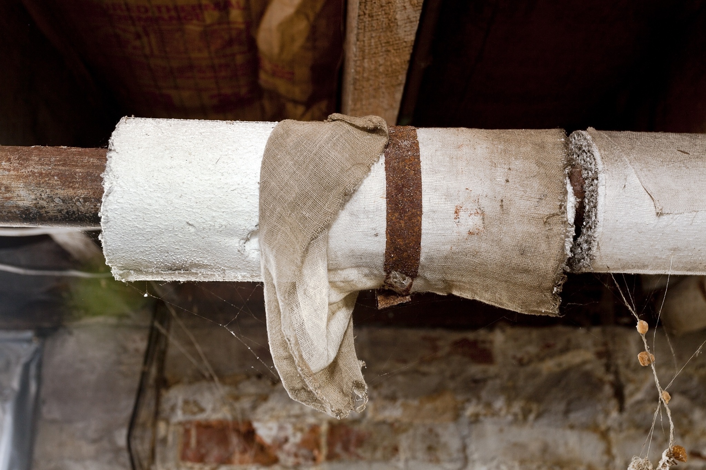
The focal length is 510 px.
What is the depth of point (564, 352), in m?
0.732
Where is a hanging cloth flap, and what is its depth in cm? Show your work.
Pixel: (301, 253)
Edges: (310, 404), (314, 123)
Size in the image = √((314 - 310)² + (404 - 123)²) = 281 px
Physical size ≈ 20.3 cm
Distance = focal length · physical size / size in the image = 510 · 20.3 / 281 = 36.8 cm
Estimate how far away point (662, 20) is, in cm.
55.0
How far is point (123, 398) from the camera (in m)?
0.723
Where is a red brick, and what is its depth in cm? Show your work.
Pixel: (224, 444)
Edges: (181, 438), (272, 449)
Size in the image = √((272 - 181)² + (449 - 438)²) = 92 px
Physical size ≈ 13.0 cm
Distance = focal length · physical size / size in the image = 510 · 13.0 / 92 = 72.1 cm
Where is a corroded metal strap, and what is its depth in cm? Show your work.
Pixel: (402, 209)
Edges: (402, 301), (403, 126)
Size in the image = √((403 - 402)² + (301 - 126)²) = 175 px
Physical size ≈ 12.9 cm
Distance = focal length · physical size / size in the image = 510 · 12.9 / 175 = 37.6 cm
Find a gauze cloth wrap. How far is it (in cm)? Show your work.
Pixel: (347, 235)
Edges: (265, 283), (565, 175)
Size in the image = √((565 - 265)² + (283 - 175)²) = 319 px
Physical size ≈ 23.5 cm
Distance = focal length · physical size / size in the image = 510 · 23.5 / 319 = 37.6 cm
